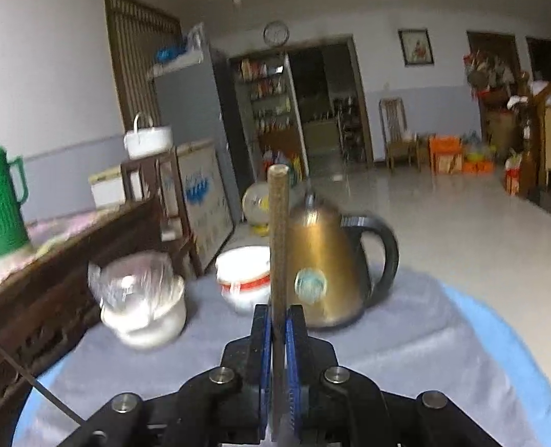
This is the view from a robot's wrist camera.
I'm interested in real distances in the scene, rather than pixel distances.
The point at <380, 152> to the point at <21, 304>, how far?
=> 4.57 meters
How far into the scene is the point at <202, 69>, counting from the camera?
=> 2.63 meters
Let me know the depth of the point at <468, 188>.
=> 2.93 meters
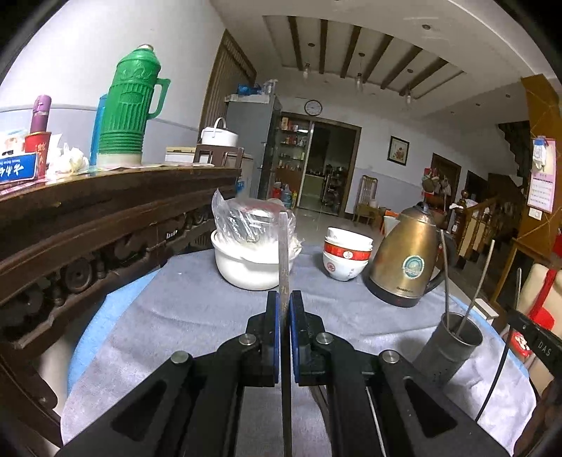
The point at <238, 216> to the point at <227, 105>, how far?
=> 2.90 meters
How far into the scene is the point at <312, 102>, counting from the camera?
=> 3.85 meters
Let me know the depth of the point at <227, 105>.
=> 2.51 meters
